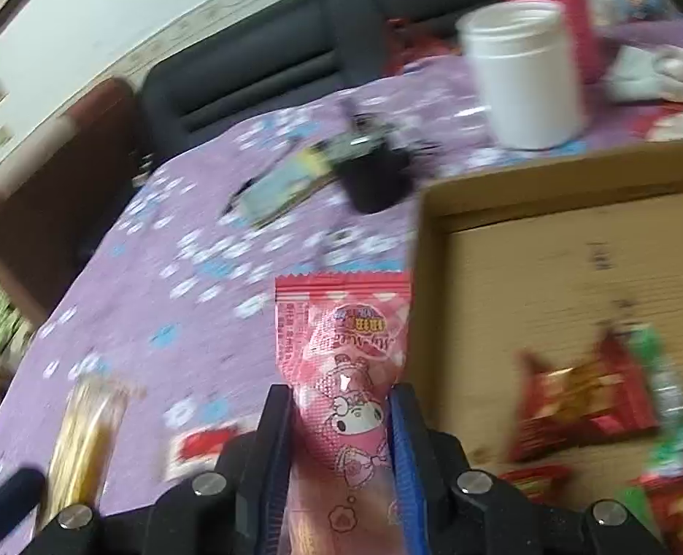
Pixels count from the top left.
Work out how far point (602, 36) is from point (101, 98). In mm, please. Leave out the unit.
1756

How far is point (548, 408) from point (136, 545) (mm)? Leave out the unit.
157

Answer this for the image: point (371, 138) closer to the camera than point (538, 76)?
no

